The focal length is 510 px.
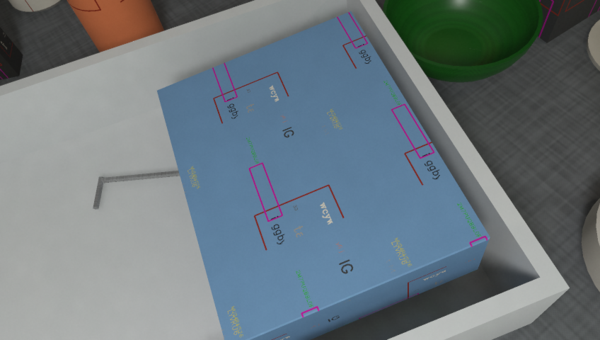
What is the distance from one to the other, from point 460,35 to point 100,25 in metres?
0.327

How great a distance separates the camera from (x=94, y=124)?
45.7 cm

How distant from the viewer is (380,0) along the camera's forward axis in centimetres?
51.3

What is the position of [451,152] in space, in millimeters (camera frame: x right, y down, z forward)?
(101, -12, 337)

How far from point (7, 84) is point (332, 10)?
275mm

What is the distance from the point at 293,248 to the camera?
0.299 metres

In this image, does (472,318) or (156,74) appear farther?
(156,74)

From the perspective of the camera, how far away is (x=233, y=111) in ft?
1.170

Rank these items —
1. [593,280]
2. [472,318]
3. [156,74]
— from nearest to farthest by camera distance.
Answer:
[472,318] → [593,280] → [156,74]

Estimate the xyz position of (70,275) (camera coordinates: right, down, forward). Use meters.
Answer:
(-0.177, 0.082, 0.391)

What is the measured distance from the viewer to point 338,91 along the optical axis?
0.348 meters

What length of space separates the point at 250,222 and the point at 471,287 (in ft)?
0.533

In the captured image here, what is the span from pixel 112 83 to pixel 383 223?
0.266 metres

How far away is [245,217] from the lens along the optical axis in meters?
0.314

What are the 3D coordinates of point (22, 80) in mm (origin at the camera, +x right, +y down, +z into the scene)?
(-222, -71, 404)

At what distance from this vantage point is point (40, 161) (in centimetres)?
45.1

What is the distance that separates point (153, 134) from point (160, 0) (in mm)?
182

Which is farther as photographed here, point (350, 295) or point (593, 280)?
point (593, 280)

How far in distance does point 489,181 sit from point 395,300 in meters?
0.095

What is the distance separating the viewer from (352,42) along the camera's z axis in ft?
1.204

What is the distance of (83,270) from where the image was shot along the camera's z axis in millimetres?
392

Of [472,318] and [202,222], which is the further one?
[202,222]

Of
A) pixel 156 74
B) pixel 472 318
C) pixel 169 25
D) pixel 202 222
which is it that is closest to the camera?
pixel 472 318
